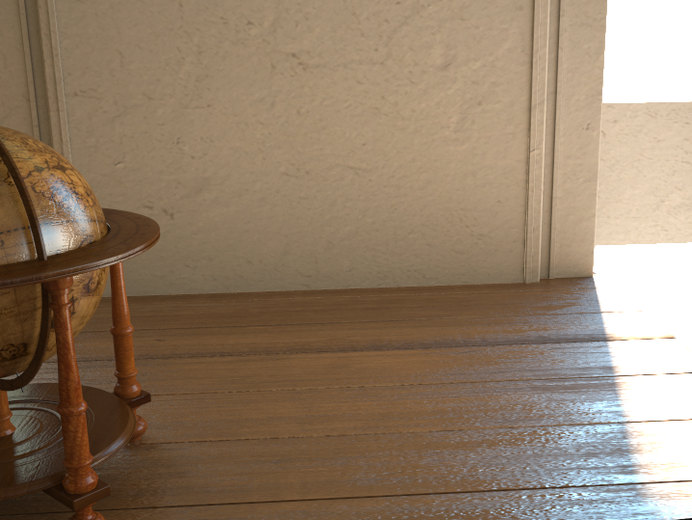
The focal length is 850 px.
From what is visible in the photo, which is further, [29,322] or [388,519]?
[388,519]

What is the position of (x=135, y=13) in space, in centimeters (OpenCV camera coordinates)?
(-131, -153, 536)

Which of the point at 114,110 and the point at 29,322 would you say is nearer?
the point at 29,322

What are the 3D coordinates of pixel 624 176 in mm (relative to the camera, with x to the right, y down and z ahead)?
(2218, -669, 6767)

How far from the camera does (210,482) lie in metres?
3.30

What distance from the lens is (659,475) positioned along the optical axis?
326 cm

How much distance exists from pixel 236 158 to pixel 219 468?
266 cm

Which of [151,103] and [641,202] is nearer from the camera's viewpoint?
[151,103]

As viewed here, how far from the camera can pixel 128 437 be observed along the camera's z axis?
322cm

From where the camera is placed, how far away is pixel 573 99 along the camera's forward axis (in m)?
5.70

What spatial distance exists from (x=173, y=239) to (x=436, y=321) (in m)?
1.86

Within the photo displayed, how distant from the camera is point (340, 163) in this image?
18.5ft

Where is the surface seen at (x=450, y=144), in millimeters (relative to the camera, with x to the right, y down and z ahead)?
(692, -765, 5644)

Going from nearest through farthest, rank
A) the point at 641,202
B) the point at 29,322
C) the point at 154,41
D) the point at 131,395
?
the point at 29,322 < the point at 131,395 < the point at 154,41 < the point at 641,202

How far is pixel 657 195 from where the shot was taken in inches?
268

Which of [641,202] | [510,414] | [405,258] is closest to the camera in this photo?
[510,414]

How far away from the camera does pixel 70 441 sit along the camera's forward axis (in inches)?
111

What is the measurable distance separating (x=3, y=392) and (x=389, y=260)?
10.2 ft

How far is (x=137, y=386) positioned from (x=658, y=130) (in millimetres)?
4797

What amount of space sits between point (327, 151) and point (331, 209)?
386 millimetres

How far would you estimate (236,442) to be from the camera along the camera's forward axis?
363 centimetres

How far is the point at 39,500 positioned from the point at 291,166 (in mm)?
2963

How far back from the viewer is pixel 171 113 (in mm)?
5517
